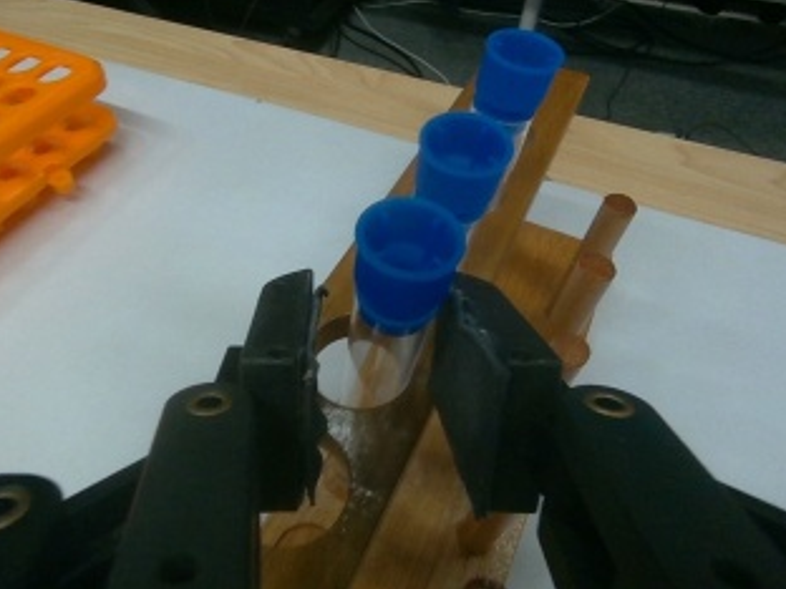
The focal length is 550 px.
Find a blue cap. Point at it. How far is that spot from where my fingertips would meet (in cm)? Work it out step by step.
Where the fingertips would meet: pixel (364, 320), depth ≈ 11.2 cm
Blue cap: pixel (409, 232), depth ≈ 7.2 cm
Ahead = object depth - fingertip depth = 7.2 - 11.2 = -4.0 cm
Right of the fingertips ≈ 0.3 cm
Down from the fingertips ≈ -1.4 cm
Total distance = √(ahead² + right² + down²) = √((-4.0)² + 0.3² + (-1.4)²) = 4.2 cm
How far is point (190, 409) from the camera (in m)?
0.069
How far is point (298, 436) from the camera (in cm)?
7.5
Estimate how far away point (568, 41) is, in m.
1.614
